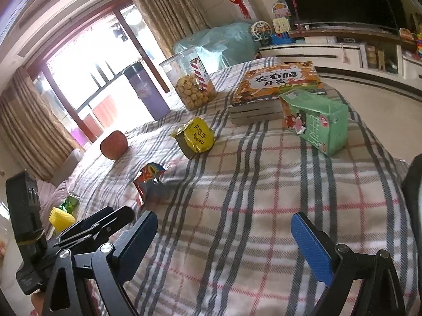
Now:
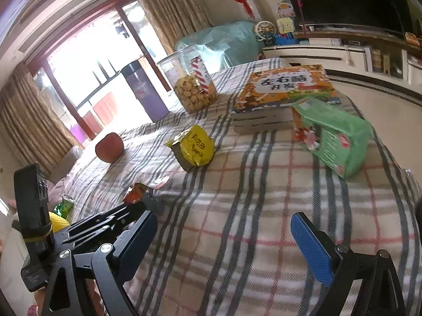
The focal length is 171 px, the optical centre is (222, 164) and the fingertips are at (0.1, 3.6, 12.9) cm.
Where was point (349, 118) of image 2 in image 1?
[329, 102]
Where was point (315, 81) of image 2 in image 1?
[304, 76]
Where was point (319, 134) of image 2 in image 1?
[305, 119]
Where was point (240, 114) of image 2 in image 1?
[236, 107]
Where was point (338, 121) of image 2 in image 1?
[319, 105]
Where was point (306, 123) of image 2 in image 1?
[294, 111]
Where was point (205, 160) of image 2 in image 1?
[206, 147]
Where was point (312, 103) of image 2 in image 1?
[297, 93]
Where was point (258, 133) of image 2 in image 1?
[253, 124]
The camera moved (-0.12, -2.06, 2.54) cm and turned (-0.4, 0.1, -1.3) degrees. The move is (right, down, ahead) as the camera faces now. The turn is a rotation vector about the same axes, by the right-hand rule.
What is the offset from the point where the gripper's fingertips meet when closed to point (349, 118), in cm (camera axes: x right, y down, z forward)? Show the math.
Match in image 1: (329, 102)
Lens distortion: too large to triangulate
Depth ≈ 11.3 cm
Right of the camera ≈ 10.9 cm
Down from the camera ≈ -4.0 cm
From the fingertips = (right, down, depth) - fingertips = (10.9, -4.0, 11.3) - (0.1, 3.6, 12.9) = (10.8, -7.6, -1.6) cm
Between the fingers? no
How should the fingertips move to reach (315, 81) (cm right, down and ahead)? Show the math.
Match in image 1: (304, 76)
Lens distortion: too large to triangulate
Depth ≈ 22.7 cm
Right of the camera ≈ 15.3 cm
Down from the camera ≈ -13.7 cm
From the fingertips = (right, down, depth) - fingertips = (15.3, -13.7, 22.7) - (0.1, 3.6, 12.9) = (15.2, -17.3, 9.8) cm
Between the fingers? no
